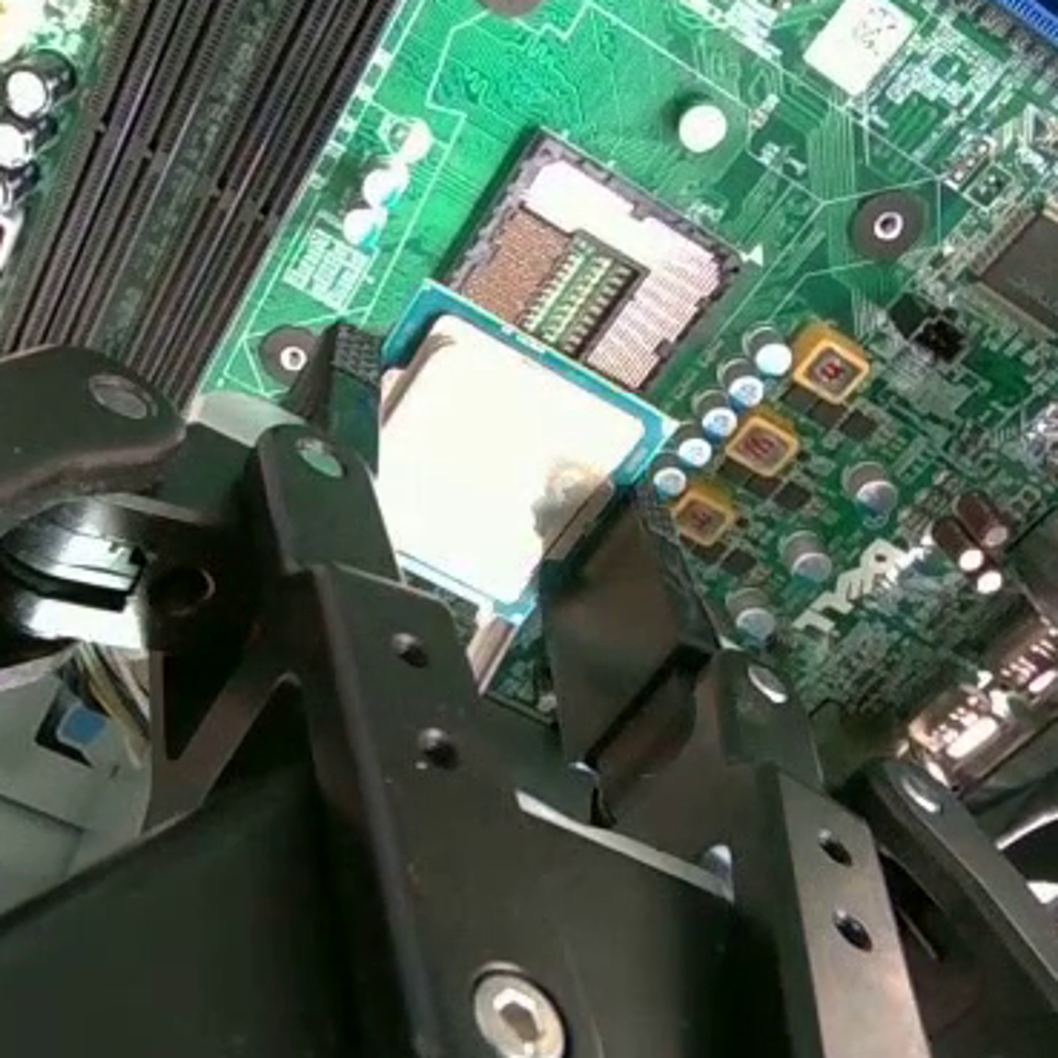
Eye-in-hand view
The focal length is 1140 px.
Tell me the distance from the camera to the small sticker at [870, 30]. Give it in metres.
0.173 m.
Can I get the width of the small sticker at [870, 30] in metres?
0.011 m.
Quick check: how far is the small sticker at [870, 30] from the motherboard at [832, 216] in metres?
0.029 m.
